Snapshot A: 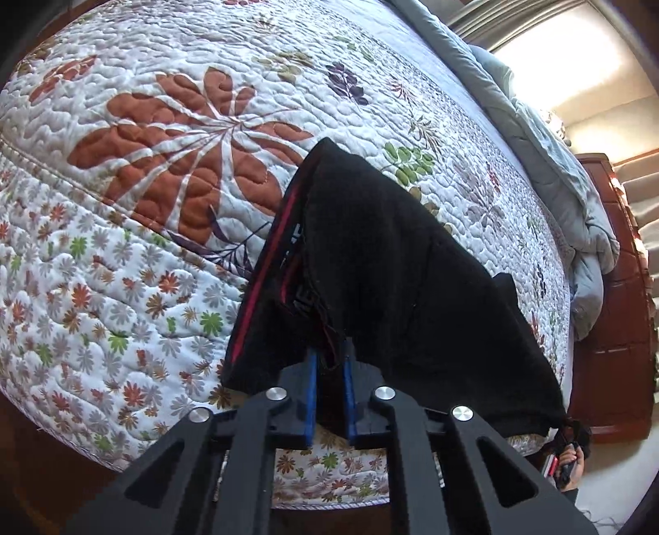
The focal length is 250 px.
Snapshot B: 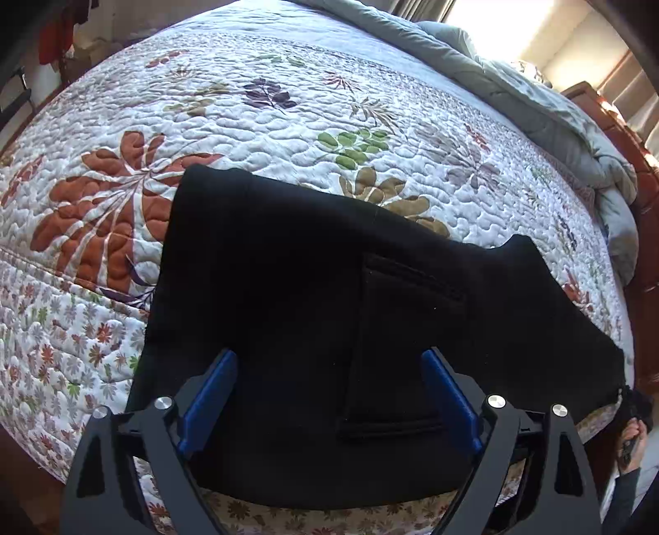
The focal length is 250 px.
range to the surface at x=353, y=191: 20.2 cm
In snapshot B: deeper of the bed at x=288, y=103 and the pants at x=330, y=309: the bed
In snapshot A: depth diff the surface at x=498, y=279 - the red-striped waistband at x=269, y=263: 14.3 cm
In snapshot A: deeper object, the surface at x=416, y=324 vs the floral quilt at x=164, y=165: the surface at x=416, y=324
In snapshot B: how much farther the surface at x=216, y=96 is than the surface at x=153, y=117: 3.6 cm
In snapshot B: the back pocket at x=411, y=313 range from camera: 13.6 cm
